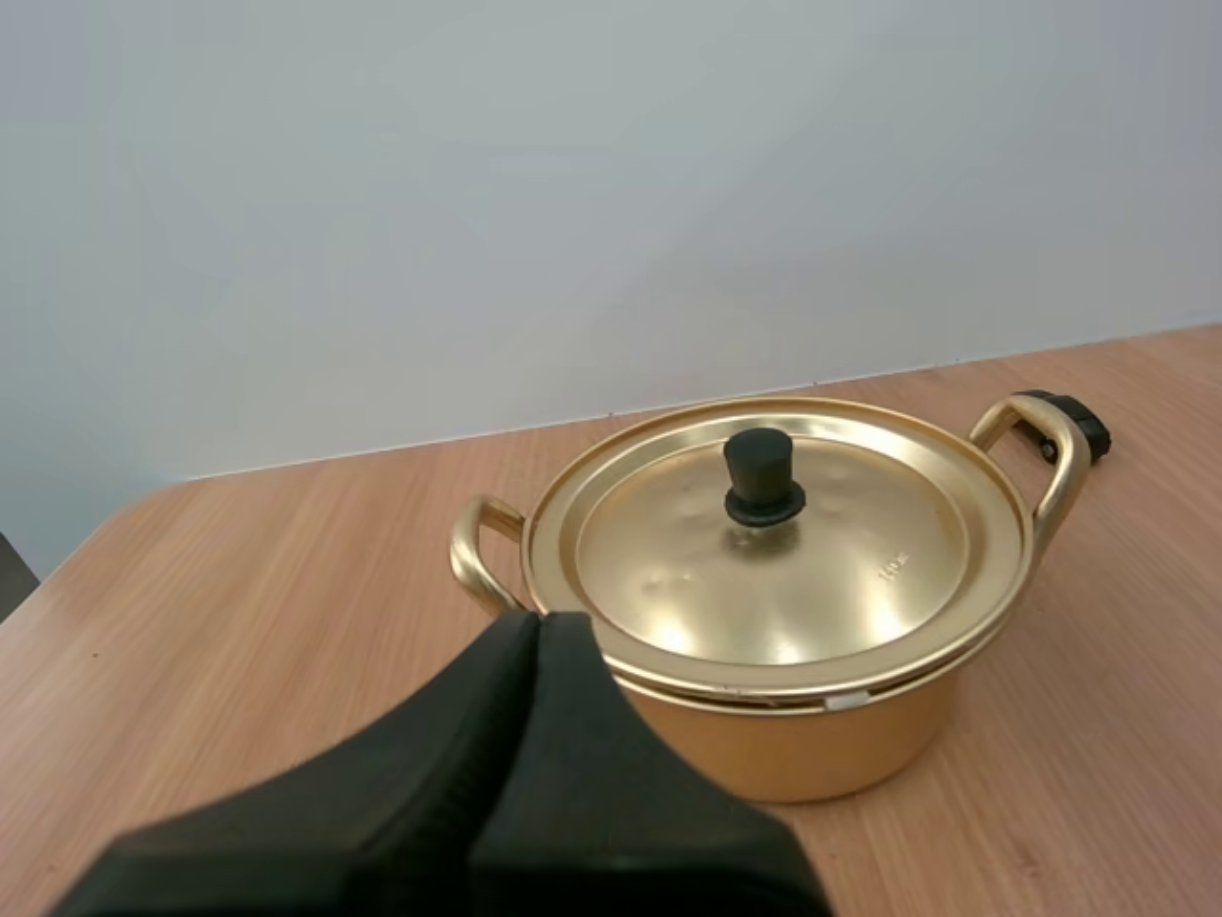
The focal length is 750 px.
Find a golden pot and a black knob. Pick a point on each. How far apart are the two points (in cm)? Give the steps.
Golden pot: at (802, 734), depth ≈ 20.0 cm
Black knob: at (762, 480), depth ≈ 24.3 cm
Gap across the image ≈ 6.7 cm
Depth gap = 24.3 − 20.0 = 4.3 cm
Straight-line distance = √(gap across the image² + depth gap²) = √(6.7² + 4.3²) = 8.0 cm
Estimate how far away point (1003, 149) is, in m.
0.425
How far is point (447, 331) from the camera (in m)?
0.469
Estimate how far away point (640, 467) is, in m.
0.290
